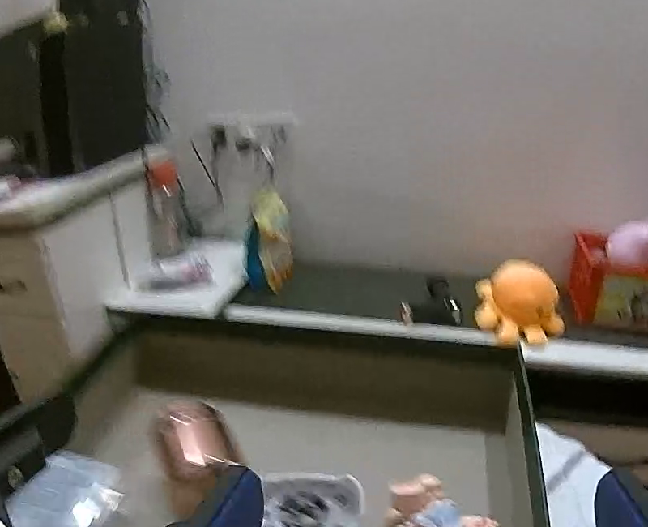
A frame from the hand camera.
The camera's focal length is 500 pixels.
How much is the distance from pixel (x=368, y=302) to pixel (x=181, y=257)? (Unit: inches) 20.6 in
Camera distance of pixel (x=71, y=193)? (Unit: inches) 38.6 in
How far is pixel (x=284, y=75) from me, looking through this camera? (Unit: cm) 120.1 cm
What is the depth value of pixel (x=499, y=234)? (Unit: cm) 119.9 cm
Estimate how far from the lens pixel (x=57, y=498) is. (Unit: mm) 219 mm
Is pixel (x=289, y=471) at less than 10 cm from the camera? no
